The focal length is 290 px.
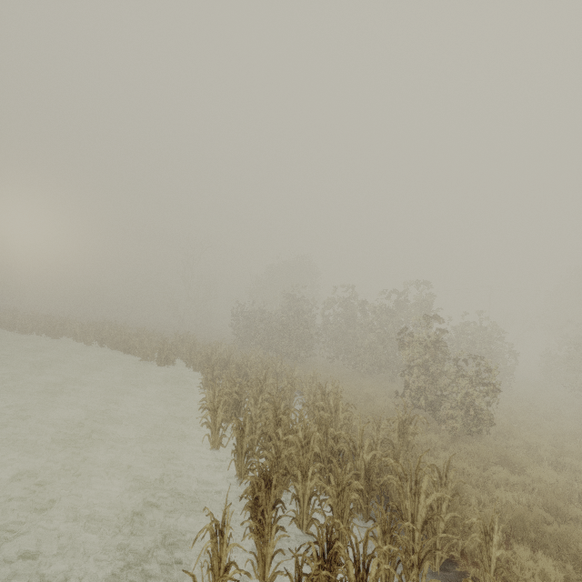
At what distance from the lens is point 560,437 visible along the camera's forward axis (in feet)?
36.4

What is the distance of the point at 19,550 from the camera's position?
16.3 feet

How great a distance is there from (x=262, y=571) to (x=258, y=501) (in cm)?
99

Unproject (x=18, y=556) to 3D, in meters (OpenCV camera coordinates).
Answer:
(-4.53, 4.42, 4.84)

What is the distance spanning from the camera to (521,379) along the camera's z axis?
28234 millimetres

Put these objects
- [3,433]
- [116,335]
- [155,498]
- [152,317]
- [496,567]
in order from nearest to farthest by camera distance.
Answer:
[496,567], [155,498], [3,433], [116,335], [152,317]

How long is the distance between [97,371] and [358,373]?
1695 centimetres

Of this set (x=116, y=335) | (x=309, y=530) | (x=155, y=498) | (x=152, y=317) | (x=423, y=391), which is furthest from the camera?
(x=152, y=317)

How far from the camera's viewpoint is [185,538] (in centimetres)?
539

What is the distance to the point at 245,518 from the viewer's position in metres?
5.92

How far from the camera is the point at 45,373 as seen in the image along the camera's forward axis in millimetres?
15898

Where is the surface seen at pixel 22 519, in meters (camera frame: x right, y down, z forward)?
(-5.19, 4.42, 5.62)

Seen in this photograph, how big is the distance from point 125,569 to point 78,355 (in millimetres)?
20990

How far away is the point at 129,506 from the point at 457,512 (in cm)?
673

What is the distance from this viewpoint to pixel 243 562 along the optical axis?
4.91 metres

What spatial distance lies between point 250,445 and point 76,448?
5.32 meters

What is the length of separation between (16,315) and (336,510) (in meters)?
33.8

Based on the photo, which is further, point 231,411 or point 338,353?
point 338,353

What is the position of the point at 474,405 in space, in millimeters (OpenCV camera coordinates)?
(6238, 3885, 9906)

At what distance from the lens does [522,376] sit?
106 ft

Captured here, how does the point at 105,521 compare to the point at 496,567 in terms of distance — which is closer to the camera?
the point at 496,567

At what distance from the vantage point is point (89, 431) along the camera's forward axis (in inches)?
379

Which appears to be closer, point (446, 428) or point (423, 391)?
point (446, 428)
